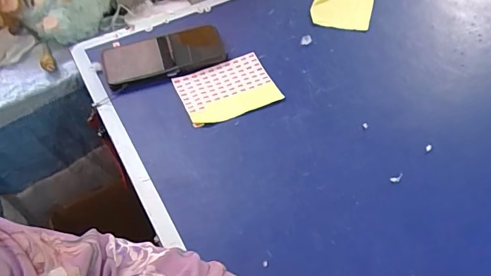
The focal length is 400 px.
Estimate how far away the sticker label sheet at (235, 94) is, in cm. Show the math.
Edges: (182, 104), (269, 76)
Physical size ≈ 12.1 cm
Size in pixels = √((269 - 182)² + (104 - 76)²) = 91 px
Distance from the camera = focal length · physical size / size in pixels = 400 · 12.1 / 91 = 53.2 cm
